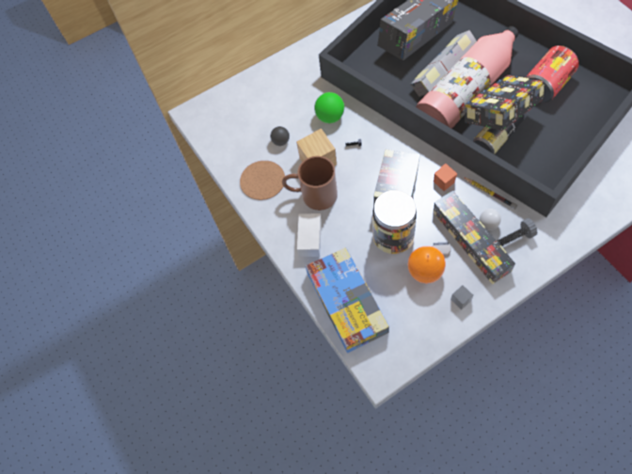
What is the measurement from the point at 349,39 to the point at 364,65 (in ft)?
0.222

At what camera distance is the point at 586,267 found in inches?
83.67

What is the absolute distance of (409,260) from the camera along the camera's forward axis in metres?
1.184

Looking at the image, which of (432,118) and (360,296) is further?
(432,118)

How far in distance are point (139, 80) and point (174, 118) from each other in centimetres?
135.3

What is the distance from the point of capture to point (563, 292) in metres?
2.093

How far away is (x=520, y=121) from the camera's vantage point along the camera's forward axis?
132.1 cm

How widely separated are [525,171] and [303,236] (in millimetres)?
485

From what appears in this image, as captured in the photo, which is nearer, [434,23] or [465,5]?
[434,23]

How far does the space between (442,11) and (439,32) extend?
74 millimetres

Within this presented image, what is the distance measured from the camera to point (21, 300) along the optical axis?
2257 mm

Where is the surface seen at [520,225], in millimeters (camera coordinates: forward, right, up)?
(1235, 406, 23)

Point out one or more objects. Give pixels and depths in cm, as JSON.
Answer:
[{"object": "pencil", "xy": [492, 193], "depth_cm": 127.6}, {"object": "can", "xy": [555, 71], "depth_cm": 132.3}, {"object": "block", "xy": [444, 177], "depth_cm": 127.6}, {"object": "ball", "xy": [329, 107], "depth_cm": 134.8}]

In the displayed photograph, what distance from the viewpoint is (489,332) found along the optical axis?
6.736 ft

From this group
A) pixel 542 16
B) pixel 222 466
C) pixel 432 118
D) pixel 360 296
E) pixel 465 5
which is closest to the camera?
pixel 360 296

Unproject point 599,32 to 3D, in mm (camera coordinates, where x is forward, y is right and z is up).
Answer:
(1458, 668, 482)

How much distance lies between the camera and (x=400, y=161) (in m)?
1.263

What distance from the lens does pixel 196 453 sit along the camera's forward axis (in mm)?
1965
